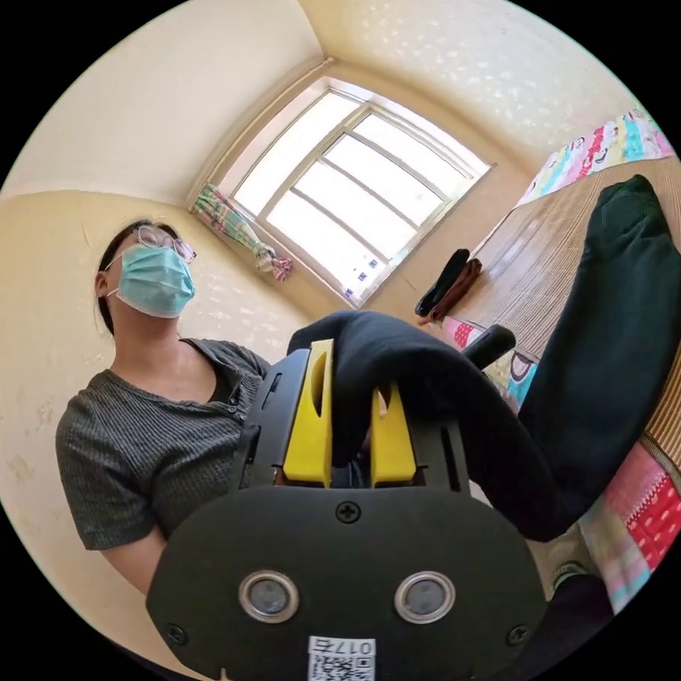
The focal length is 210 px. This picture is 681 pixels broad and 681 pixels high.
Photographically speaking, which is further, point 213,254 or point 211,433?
point 213,254

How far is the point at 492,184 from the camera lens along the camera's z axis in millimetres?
1277

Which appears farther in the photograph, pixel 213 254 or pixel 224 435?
pixel 213 254

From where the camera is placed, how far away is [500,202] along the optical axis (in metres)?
1.30

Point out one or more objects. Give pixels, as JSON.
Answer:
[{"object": "striped woven bed mat", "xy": [547, 257]}]

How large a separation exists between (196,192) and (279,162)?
1.06m

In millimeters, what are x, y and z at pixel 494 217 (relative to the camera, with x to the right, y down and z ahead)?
(1304, -1072, 1359)

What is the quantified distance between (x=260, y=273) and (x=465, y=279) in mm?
1828

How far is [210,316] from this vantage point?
3.372ft

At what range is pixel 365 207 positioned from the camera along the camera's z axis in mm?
1842

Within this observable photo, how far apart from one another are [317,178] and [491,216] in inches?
68.20

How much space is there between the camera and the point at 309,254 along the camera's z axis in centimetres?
209.6

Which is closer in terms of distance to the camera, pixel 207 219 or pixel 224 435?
pixel 224 435

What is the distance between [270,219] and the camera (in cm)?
210.4

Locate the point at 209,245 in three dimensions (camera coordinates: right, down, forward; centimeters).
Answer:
(-121.7, -88.7, 166.9)

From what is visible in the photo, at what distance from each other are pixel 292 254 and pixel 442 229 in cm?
139.8

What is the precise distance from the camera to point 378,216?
1833 mm

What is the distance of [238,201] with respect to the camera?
2157 millimetres
